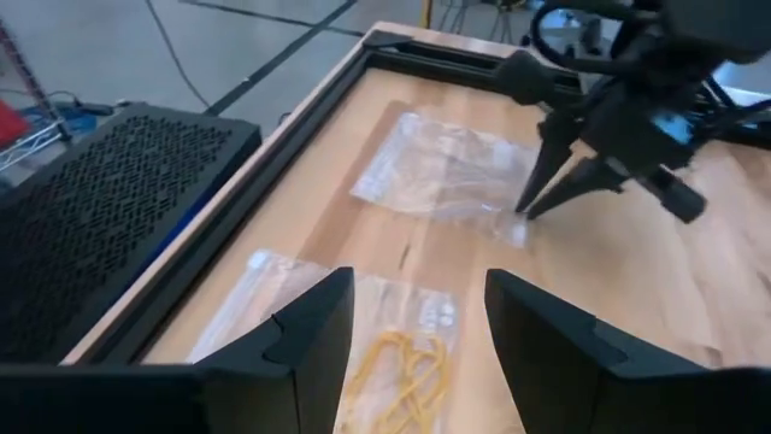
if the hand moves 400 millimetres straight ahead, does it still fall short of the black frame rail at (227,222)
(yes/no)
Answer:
No
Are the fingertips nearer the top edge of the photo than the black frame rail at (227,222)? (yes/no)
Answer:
No
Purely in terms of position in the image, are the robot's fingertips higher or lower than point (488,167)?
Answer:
Lower
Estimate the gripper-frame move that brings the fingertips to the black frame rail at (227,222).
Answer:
13.4 centimetres left; 4.7 centimetres down; 18.2 centimetres forward
